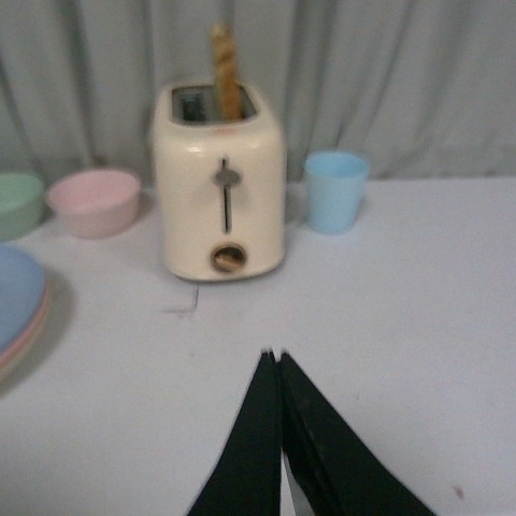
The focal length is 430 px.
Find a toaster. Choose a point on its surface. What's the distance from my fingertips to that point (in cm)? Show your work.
Where the fingertips would meet: at (256, 359), depth: about 10.0 cm
Toaster: at (218, 169), depth: about 39.0 cm
Ahead = object depth - fingertip depth = 39.0 - 10.0 = 29.0 cm
Right of the fingertips: about -1.2 cm
Down from the fingertips: about -10.8 cm
Total distance = sqrt(ahead^2 + right^2 + down^2) = sqrt(29.0^2 + (-1.2)^2 + (-10.8)^2) = 31.0 cm
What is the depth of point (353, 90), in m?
0.55
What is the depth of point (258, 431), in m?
0.07
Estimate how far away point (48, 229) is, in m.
0.58
